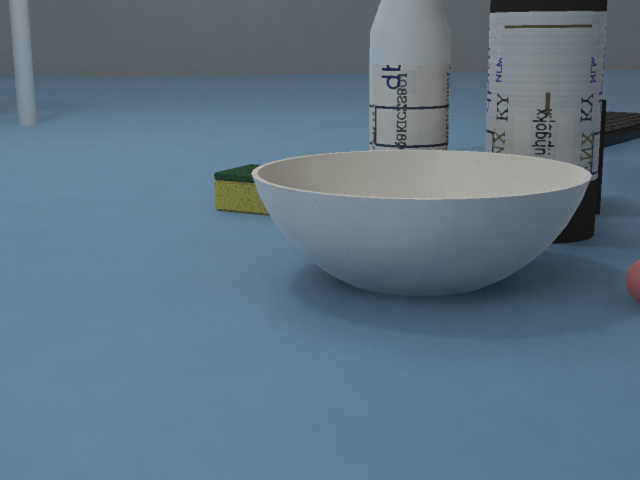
1. Work out how far the spot at (434,151) is from the bowl seen at (420,228). A rough figure will do.
0.18 metres
2. The spot at (434,151) vs the bowl seen at (420,228), which is nearer the lens?
The bowl seen at (420,228)
3. How much distance separates the camera from the spot at (167,99)? A rough figure will do.
2.02 metres
4. Does the spot at (116,115) sit beyond the 0.7 metres mark from the camera? Write 1 for yes and 0 for no.
1
5. How far back from the lens is the spot at (472,190)? A rough figure will do.
0.59 metres
6. Who is nearer to the camera, the spot at (119,137) or the spot at (58,367)?
The spot at (58,367)
7. From the spot at (116,115), how far is the spot at (167,99)? A rough figure will do.
0.40 metres
8. What's the distance from my viewpoint to the spot at (191,31)? A rough figure will do.
3.19 metres
